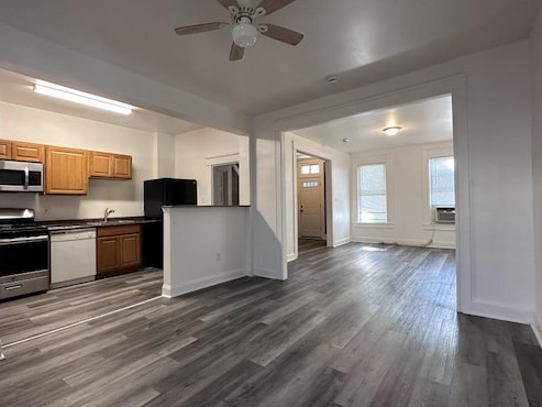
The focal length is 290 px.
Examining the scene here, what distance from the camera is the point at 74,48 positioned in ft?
8.13

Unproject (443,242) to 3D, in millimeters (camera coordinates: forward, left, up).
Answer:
(7347, -4247, -956)

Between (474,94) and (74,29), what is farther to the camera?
(474,94)

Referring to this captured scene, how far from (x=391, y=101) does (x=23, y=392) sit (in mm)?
4126

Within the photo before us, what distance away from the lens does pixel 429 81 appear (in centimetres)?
316

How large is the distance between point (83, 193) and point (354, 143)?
598cm

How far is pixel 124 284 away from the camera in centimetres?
415

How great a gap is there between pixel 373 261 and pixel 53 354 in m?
5.16

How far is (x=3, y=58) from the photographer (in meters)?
2.13

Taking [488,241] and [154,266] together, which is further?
[154,266]

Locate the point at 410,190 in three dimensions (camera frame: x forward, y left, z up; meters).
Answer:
(7.76, -3.66, 0.35)

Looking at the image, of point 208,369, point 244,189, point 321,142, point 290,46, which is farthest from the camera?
point 321,142

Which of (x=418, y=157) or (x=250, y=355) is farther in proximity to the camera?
(x=418, y=157)

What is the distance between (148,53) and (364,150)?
6746 mm

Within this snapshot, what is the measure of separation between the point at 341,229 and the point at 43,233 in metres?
6.67

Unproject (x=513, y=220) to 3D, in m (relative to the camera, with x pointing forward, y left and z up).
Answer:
(2.80, -2.25, -0.15)

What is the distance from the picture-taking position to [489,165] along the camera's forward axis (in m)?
2.90

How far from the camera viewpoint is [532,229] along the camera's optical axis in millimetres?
2720

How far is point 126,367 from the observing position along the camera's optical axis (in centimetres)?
200

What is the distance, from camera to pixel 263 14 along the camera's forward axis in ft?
6.28

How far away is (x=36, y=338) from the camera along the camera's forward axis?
2.41 meters

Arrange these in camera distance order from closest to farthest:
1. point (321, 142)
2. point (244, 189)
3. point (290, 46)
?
point (290, 46) < point (244, 189) < point (321, 142)

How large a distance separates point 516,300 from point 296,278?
2543mm
